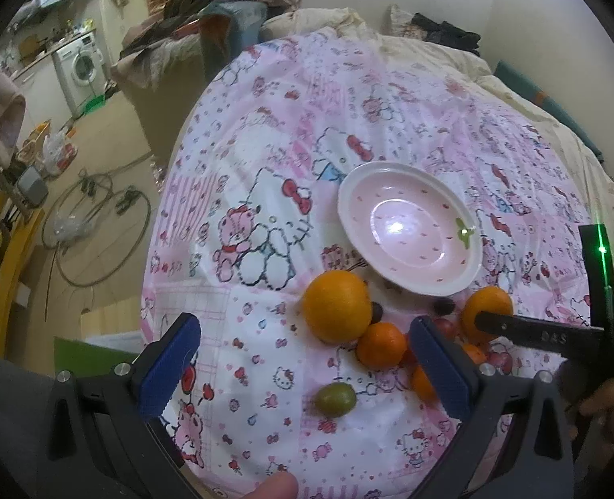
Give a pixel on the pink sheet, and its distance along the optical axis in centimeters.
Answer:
(262, 148), 28.7 centimeters

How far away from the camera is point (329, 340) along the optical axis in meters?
0.187

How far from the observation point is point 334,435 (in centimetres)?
15.6

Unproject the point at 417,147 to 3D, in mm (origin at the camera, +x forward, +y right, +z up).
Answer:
(367, 189, 174)

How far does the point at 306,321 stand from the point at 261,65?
1.436 feet

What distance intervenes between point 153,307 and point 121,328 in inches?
15.97

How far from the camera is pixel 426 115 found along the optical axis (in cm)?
44.7

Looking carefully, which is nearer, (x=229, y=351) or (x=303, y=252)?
(x=229, y=351)

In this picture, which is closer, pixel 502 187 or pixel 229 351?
pixel 229 351

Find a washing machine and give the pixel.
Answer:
(82, 76)

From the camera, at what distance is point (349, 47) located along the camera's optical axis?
0.537 m

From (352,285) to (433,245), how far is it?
159 mm

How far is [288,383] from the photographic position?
0.176 metres

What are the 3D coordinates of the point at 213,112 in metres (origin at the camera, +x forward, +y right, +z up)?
(0.323, -0.144, 0.212)

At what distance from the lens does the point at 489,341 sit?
206 mm

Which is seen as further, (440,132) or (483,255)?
(440,132)

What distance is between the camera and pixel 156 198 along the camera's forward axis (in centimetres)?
85.2

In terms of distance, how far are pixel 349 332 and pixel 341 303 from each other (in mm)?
25

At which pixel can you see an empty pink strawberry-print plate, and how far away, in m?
(344, 216), 0.254 m

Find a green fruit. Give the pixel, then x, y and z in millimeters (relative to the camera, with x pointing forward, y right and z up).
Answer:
(336, 399), at (158, 22, -111)

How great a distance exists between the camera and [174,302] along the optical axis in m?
0.217
